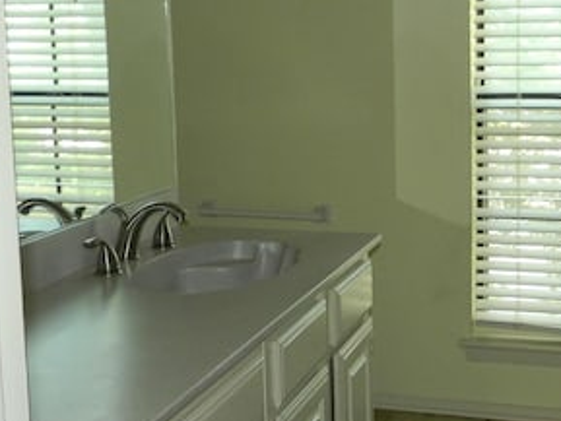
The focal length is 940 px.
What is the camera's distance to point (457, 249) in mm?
3538

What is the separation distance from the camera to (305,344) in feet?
7.43

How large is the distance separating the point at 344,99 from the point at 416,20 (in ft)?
1.35

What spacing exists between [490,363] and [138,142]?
1.63m

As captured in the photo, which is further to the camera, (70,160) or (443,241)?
(443,241)

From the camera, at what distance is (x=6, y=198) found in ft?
2.43

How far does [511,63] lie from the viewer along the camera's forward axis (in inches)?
131

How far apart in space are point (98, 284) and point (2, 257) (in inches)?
66.4

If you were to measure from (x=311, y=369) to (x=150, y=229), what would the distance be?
741 millimetres

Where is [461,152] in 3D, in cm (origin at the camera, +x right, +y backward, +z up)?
(67, -345, 22)

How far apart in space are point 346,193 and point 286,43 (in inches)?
24.4

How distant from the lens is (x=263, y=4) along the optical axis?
3596 mm

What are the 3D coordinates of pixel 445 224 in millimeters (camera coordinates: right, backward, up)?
(626, -3531, -53)

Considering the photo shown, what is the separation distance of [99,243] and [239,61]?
1365 millimetres

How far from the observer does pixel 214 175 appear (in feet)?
12.5

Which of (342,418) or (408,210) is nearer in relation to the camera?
(342,418)

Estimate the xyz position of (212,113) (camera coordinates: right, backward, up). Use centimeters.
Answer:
(-26, -376, 39)

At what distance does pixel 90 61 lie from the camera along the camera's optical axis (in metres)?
2.58

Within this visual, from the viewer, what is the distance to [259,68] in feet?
12.0

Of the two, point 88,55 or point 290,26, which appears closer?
point 88,55

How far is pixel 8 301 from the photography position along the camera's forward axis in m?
0.75
